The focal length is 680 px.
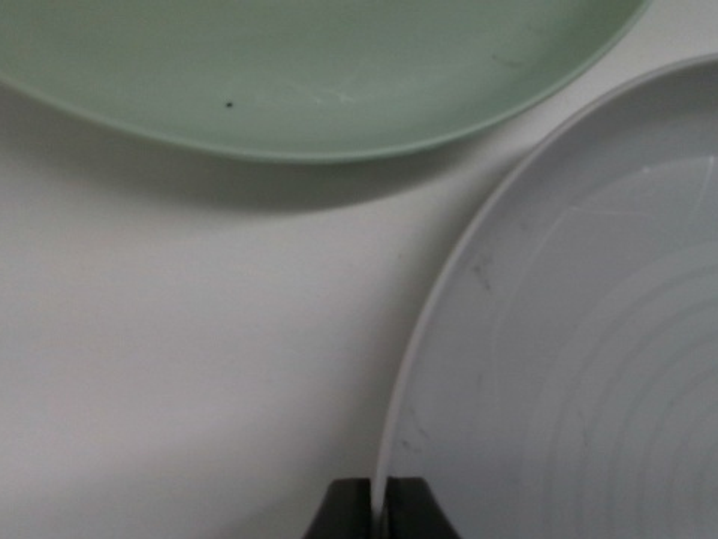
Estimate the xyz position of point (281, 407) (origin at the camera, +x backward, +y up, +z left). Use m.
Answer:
(-0.124, -0.025, 0.014)

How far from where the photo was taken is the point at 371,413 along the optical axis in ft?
0.413

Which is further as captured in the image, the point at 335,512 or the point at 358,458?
the point at 358,458

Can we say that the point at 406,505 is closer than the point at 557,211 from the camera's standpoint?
Yes

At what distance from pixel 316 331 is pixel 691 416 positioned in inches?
3.21

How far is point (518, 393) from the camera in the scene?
5.16 inches

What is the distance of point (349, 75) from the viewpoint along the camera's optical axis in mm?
125

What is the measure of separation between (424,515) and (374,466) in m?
0.037

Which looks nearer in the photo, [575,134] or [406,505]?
[406,505]

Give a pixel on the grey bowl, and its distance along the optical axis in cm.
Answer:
(672,330), 13.8 cm

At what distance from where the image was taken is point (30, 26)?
0.117 meters

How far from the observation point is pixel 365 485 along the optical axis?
3.92 inches

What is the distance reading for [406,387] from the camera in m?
0.123

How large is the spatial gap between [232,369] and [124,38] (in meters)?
0.060

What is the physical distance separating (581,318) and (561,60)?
0.166 ft

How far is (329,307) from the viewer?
126mm

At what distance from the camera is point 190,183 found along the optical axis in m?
0.123

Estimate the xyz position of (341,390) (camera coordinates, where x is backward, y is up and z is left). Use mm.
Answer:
(-126, -22, 3)
